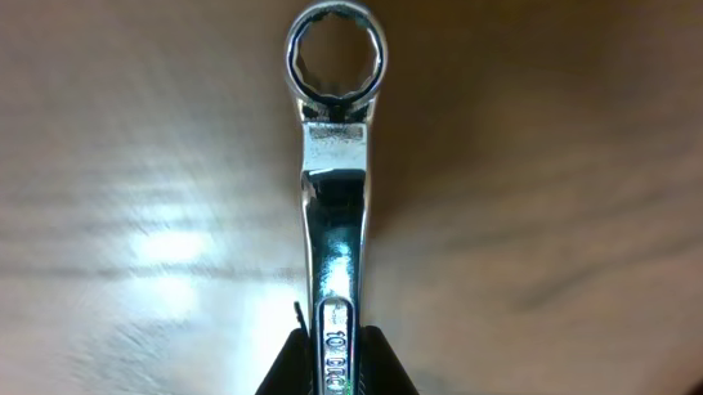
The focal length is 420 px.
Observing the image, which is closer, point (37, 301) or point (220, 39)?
point (220, 39)

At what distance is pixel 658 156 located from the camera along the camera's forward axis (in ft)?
0.37

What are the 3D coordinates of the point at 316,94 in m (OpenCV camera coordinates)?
(-0.009, -0.025, 0.102)

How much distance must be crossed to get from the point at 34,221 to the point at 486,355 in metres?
0.14

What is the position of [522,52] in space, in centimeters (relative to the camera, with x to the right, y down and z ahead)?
(4.1, -3.5, 10.3)

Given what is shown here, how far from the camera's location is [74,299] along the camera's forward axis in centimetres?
11.8

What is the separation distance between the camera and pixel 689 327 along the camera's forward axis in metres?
0.13

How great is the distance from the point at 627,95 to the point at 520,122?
0.03 m

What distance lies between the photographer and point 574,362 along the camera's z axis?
5.34 inches

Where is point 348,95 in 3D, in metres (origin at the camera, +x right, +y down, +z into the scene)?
(-0.001, -0.025, 0.103)

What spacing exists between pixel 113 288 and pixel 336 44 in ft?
0.30

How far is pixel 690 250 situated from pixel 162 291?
0.15 meters

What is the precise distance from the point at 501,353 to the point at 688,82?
3.51 inches

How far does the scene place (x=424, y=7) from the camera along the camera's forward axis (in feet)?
0.32

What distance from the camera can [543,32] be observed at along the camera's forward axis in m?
0.10

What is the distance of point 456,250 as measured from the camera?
4.70 inches

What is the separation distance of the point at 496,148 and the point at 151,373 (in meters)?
0.12

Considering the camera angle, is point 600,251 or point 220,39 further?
point 600,251

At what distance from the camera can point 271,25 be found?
97 mm

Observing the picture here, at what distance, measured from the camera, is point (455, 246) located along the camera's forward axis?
4.68 inches
